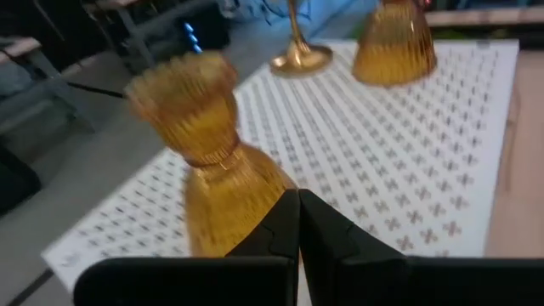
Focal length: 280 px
> How far does the camera sit from the spot at pixel <212, 161> in centimeters?
~11.9 cm
> Distance between the spot at pixel <212, 161> and the spot at <512, 193> please
[centimeters]
~33.5 cm
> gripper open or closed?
Looks closed.
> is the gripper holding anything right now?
No, nothing in it.
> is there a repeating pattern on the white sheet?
Yes, small dark marks.
> How much distance separates the camera from the spot at <359, 223> in centimeters?
~14.5 cm
> Does the camera see the spot at <512, 193> from a shorter distance than the spot at <18, 166>? True or false?
true
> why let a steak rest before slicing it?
Resting helps the meat hold onto its juices when you cut it.
